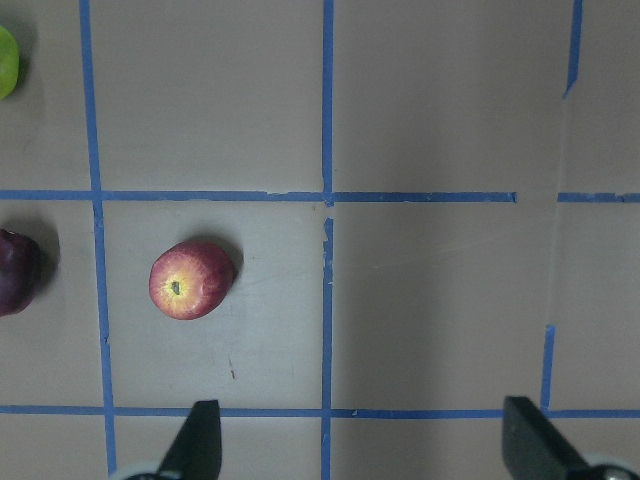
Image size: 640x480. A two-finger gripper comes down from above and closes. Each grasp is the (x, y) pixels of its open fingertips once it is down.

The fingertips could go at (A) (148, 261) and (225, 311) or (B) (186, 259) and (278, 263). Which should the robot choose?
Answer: A

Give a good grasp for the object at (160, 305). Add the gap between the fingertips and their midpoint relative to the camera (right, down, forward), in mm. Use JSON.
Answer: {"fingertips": [[163, 242], [223, 312]], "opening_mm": 90, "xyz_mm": [-126, 35, 453]}

